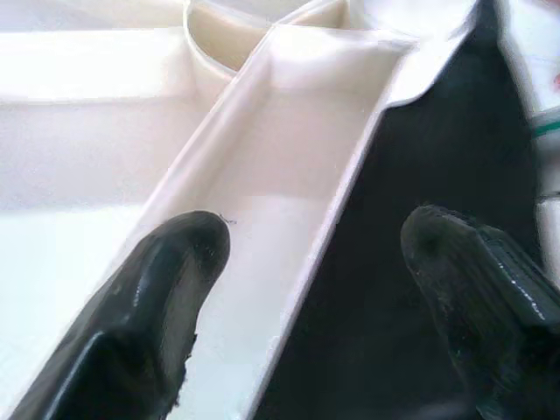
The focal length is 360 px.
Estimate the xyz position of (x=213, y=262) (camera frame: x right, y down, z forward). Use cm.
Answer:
(-1.8, 1.3, 8.9)

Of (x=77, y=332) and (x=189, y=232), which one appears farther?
(x=189, y=232)

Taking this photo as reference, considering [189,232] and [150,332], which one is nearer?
[150,332]

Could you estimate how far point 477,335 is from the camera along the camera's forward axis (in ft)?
0.22

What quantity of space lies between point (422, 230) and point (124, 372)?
0.07 meters

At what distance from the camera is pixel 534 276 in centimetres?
6.2

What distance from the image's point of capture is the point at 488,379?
6.5 centimetres

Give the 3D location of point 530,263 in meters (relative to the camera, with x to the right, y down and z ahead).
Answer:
(0.045, 0.010, 0.065)

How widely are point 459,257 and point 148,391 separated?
65 mm

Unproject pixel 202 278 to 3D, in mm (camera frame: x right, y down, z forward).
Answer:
(-19, 16, 83)

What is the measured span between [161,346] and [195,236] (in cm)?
2.7

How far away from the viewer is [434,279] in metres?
0.08

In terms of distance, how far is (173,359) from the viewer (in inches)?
2.59

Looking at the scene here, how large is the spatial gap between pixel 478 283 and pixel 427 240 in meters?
0.02

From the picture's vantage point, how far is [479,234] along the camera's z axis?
0.07 metres

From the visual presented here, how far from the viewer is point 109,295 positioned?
61 millimetres

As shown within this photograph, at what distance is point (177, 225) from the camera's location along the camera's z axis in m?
0.08

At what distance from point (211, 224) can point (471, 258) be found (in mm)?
60

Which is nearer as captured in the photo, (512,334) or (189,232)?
(512,334)

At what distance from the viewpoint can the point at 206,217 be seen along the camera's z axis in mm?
95

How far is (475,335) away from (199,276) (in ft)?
0.19
